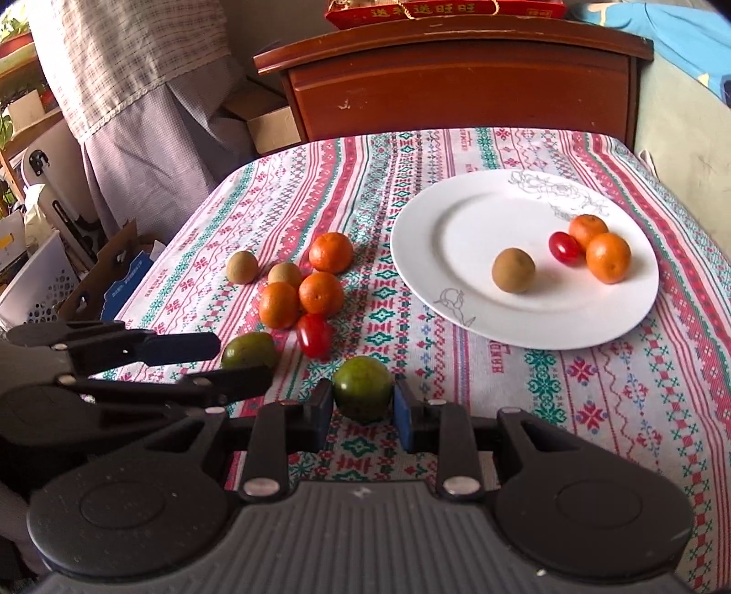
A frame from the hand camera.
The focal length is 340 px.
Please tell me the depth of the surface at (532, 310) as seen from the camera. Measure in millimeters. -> About 186 millimeters from the camera.
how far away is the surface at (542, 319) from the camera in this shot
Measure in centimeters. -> I'd estimate 17.5 centimeters.
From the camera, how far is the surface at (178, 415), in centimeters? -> I'd say 10.9 centimeters.
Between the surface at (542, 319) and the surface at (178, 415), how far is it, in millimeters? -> Roughly 187 millimeters in a straight line.
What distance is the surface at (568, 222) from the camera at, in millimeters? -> The depth is 235 millimeters.
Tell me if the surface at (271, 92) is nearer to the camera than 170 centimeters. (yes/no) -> Yes.
